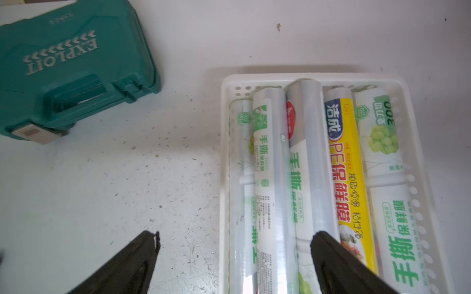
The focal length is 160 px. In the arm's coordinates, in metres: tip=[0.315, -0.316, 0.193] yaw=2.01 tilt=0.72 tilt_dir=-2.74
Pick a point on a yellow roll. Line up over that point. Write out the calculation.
Yellow roll: pixel (349, 178)
Spot straight below the gripper: (232, 211)
Gap right in the picture ≈ 0.144 m
Gap up in the picture ≈ 0.038 m
Picture right, in the arm's axes = (cos(yaw), sin(yaw)) = (cos(2.01), sin(2.01)) = (-0.425, 0.905)
Picture up, in the arm's axes = (-sin(yaw), cos(yaw)) = (-0.905, -0.425)
Move = gap right × picture right + gap up × picture up = 0.144 × (-0.425, 0.905) + 0.038 × (-0.905, -0.425) = (-0.096, 0.114) m
Target = tip + move = (0.315, -0.316) + (-0.096, 0.114) = (0.219, -0.202) m
Length of the move = √((-0.096)² + 0.114²) = 0.149 m
Already lined up (within 0.02 m)? 0.149 ≥ 0.02, so no
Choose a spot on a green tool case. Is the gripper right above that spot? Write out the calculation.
Green tool case: pixel (63, 76)
Spot straight below the gripper: (232, 211)
Gap right in the picture ≈ -0.263 m
Gap up in the picture ≈ 0.190 m
Picture right, in the arm's axes = (cos(yaw), sin(yaw)) = (cos(2.01), sin(2.01)) = (-0.425, 0.905)
Picture up, in the arm's axes = (-sin(yaw), cos(yaw)) = (-0.905, -0.425)
Move = gap right × picture right + gap up × picture up = -0.263 × (-0.425, 0.905) + 0.190 × (-0.905, -0.425) = (-0.060, -0.319) m
Target = tip + move = (0.315, -0.316) + (-0.060, -0.319) = (0.255, -0.635) m
Length of the move = √((-0.060)² + (-0.319)²) = 0.325 m
Lined up (within 0.02 m)? 0.325 ≥ 0.02, so no
